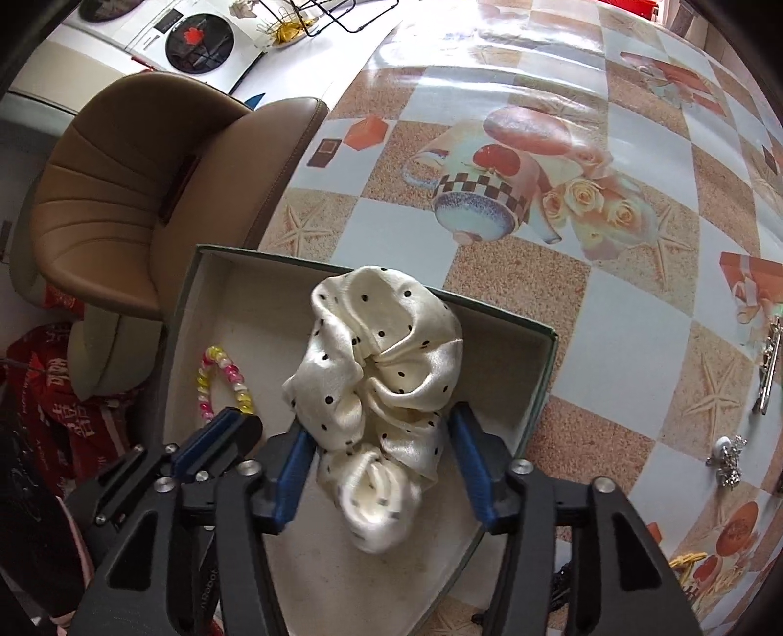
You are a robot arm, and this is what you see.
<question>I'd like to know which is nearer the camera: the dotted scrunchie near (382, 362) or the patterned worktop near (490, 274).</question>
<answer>Should be the dotted scrunchie.</answer>
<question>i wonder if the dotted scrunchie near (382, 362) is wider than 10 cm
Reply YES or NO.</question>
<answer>NO.</answer>
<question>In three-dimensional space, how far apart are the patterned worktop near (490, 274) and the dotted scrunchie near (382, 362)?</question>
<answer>It comes to 2.8 in.</answer>
